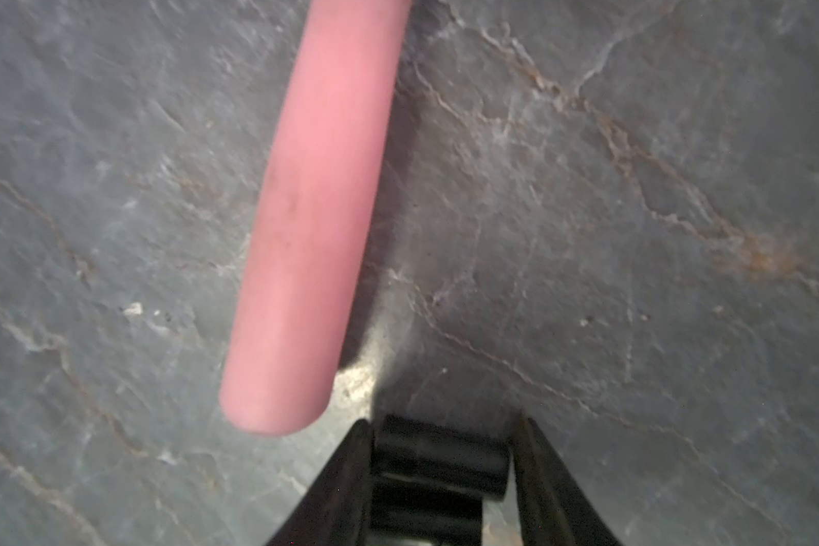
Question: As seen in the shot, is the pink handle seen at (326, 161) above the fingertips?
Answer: Yes.

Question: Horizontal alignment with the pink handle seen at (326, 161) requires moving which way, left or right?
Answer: Left, as far as I can tell.

